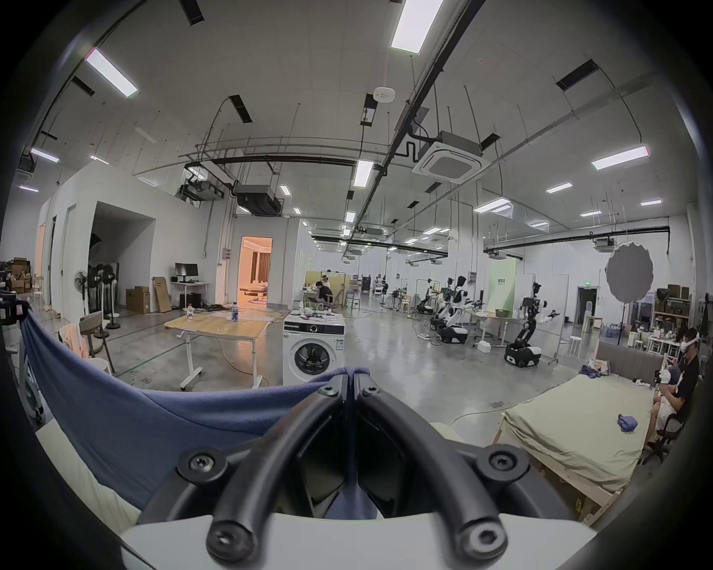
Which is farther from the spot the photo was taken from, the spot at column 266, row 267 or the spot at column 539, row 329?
The spot at column 266, row 267 is further.
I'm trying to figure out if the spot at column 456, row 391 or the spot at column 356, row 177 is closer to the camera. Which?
That's the spot at column 456, row 391.
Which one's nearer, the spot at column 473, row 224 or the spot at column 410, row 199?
The closer one is the spot at column 473, row 224.
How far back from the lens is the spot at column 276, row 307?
Maybe 6.63 meters.
